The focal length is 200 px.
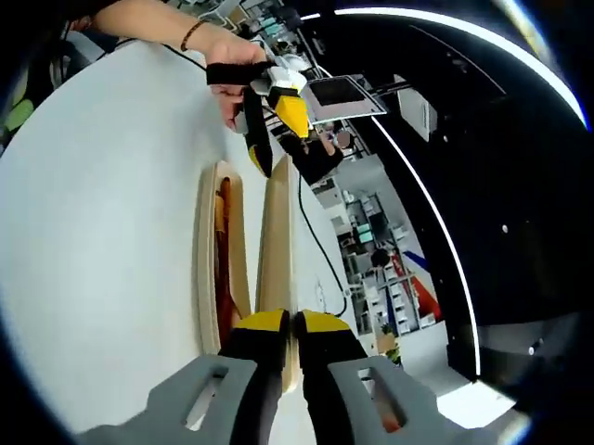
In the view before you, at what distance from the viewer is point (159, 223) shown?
0.439ft

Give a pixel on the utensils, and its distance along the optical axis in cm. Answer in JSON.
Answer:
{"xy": [225, 278], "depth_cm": 17.3}

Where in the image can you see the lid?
(277, 236)

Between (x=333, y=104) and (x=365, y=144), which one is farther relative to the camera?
(x=365, y=144)

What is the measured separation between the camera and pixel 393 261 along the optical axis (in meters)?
4.284

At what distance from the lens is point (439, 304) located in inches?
134.92

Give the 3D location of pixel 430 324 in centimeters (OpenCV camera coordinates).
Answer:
(316.3, 237.9, 330.4)

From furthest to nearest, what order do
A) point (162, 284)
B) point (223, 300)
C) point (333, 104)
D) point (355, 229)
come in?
point (355, 229)
point (333, 104)
point (223, 300)
point (162, 284)

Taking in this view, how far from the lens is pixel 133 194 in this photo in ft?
0.374

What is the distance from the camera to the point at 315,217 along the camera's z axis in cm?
73.2

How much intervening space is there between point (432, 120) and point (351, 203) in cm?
267.9

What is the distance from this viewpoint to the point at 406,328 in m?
3.489

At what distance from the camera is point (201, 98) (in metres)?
0.242

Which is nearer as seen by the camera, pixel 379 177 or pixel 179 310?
pixel 179 310

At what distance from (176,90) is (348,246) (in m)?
4.006

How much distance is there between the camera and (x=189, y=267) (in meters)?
0.151

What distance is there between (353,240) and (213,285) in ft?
13.107

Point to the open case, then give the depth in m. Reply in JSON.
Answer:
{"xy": [206, 269], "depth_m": 0.147}

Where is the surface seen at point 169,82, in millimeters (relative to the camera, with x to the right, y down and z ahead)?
(-168, -188, 171)

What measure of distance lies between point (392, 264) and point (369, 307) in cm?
212.4
